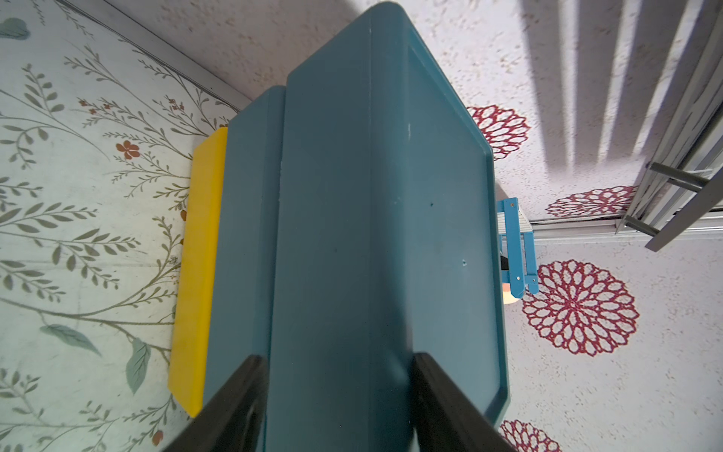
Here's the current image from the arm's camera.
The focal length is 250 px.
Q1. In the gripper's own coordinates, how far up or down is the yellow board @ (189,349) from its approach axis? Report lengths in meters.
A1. down: 0.069 m

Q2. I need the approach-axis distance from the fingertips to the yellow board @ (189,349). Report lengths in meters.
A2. 0.061 m

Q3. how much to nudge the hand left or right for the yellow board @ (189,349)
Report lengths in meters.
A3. left: 0.110 m

